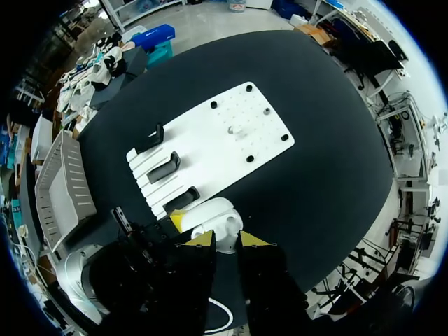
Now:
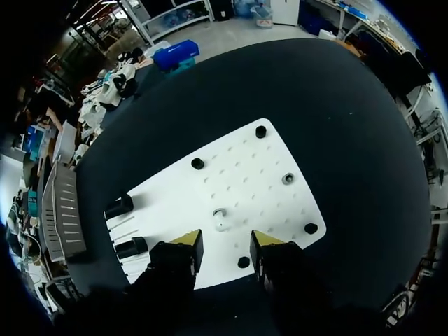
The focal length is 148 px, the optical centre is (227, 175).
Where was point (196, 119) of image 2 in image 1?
[205, 82]
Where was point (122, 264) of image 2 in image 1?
[146, 198]
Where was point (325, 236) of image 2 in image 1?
[294, 145]
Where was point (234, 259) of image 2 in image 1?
[243, 157]
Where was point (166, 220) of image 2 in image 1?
[193, 141]
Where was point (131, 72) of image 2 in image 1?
[119, 54]
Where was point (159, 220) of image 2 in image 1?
[187, 143]
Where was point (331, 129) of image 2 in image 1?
[290, 89]
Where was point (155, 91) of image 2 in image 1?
[165, 64]
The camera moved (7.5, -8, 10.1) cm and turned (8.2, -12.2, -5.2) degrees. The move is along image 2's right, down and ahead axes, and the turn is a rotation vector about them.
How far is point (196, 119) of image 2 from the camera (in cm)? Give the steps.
Match in image 1: (205, 82)
Lens distortion: too large to triangulate
Depth ≈ 19.3 cm
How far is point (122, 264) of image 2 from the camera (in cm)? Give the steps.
Match in image 1: (146, 198)
Lens distortion: too large to triangulate
Depth ≈ 16.6 cm
